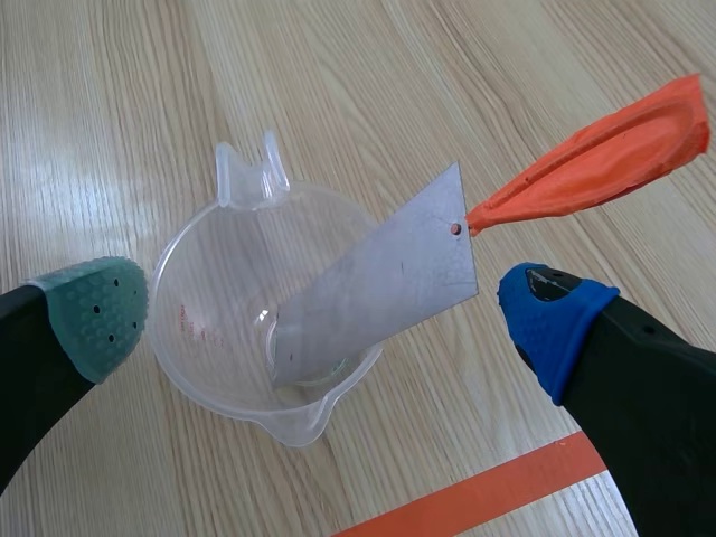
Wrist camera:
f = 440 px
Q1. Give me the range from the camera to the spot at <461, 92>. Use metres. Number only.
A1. 0.31

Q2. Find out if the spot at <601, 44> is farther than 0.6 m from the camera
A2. No.

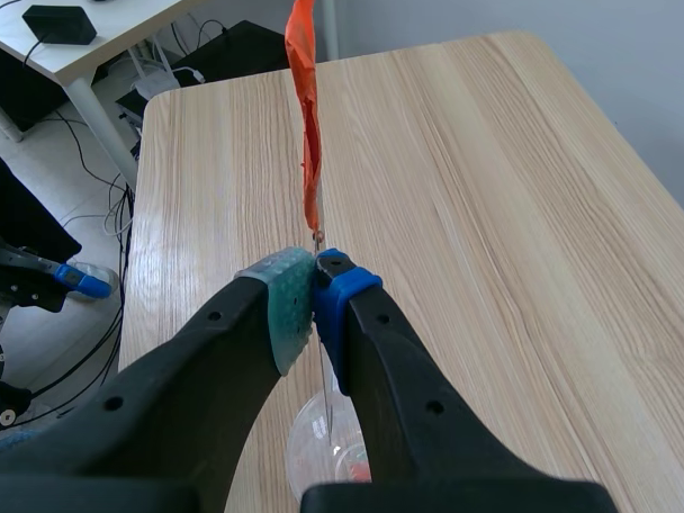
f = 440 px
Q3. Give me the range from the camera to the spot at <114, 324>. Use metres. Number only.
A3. 1.28

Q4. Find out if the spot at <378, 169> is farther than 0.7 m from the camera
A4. No.

